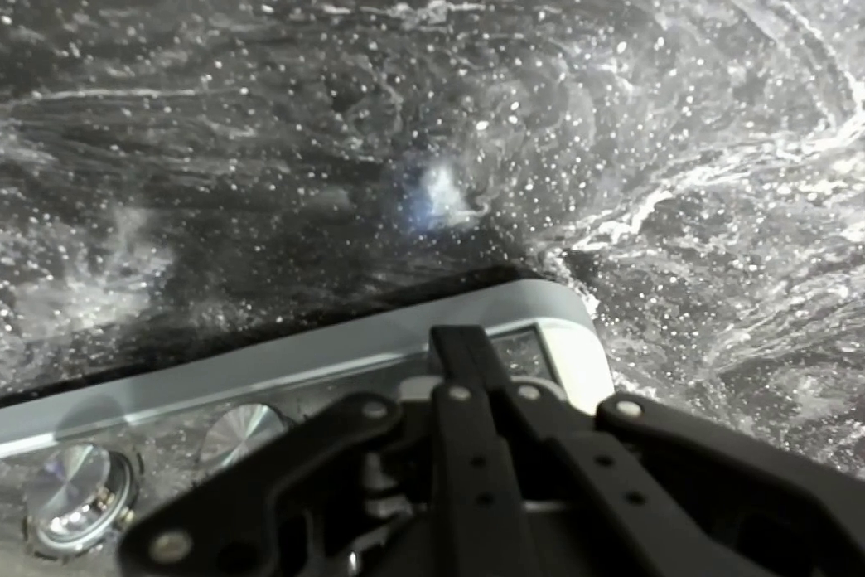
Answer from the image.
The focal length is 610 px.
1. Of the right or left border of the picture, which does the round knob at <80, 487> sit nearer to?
left
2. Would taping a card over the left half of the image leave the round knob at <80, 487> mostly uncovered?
no
